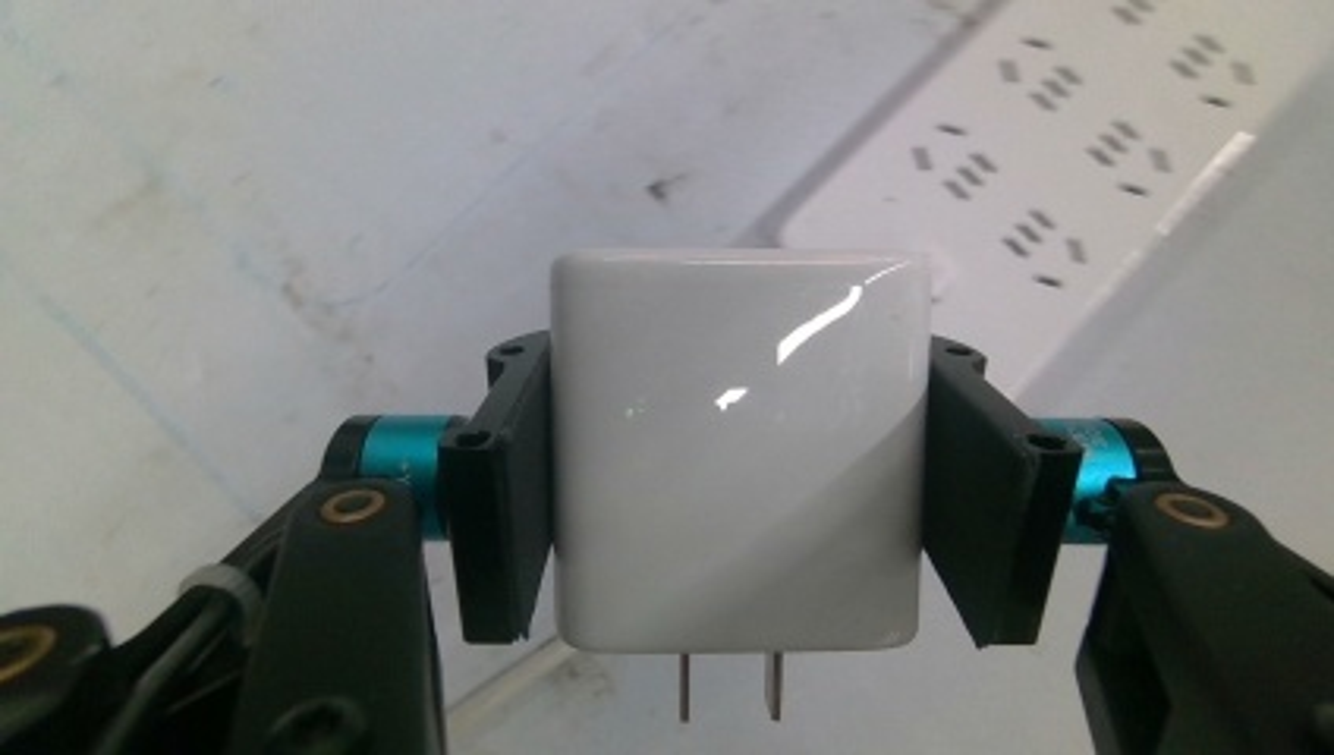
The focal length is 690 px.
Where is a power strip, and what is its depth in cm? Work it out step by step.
Position in the image: (1039, 165)
Edges: (968, 42), (1166, 231)
Size in pixels = sqrt((1166 - 968)^2 + (231 - 42)^2) = 274 px
Actual size: about 8.5 cm
Distance = focal length * actual size / size in pixels = 690 * 8.5 / 274 = 21.4 cm
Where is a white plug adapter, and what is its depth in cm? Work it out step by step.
Position in the image: (737, 353)
Edges: (740, 253), (740, 649)
Size in pixels = 649 - 253 = 396 px
Actual size: about 5.1 cm
Distance = focal length * actual size / size in pixels = 690 * 5.1 / 396 = 8.9 cm
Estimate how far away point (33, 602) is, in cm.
21.1
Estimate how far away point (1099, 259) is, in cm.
20.9
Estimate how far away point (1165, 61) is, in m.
0.217
